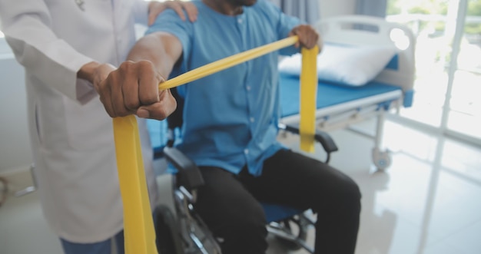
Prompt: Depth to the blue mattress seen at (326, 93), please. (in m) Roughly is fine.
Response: 2.45 meters

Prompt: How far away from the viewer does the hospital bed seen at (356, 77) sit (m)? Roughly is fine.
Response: 2.49 meters

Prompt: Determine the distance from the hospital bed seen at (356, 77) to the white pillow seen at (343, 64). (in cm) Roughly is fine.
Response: 10 centimeters

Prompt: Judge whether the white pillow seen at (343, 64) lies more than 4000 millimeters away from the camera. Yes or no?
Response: No

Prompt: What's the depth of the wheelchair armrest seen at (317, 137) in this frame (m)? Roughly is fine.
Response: 1.86 meters

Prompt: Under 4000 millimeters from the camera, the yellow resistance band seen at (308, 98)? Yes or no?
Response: Yes

